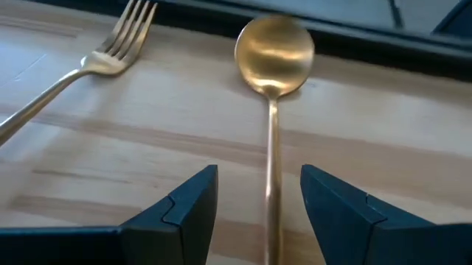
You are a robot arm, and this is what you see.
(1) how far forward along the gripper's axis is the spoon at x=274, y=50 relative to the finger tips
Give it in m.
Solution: 0.059 m.
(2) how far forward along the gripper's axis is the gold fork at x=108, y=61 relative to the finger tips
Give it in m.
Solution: 0.054 m.
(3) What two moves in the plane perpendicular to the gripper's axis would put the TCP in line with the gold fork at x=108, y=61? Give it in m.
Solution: Left: 0.091 m, up: 0.046 m.
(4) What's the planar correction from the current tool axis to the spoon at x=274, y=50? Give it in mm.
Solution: Right: 10 mm, up: 52 mm.
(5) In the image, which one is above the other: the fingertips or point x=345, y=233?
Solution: The fingertips.
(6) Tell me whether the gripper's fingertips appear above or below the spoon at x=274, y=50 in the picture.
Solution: Below.
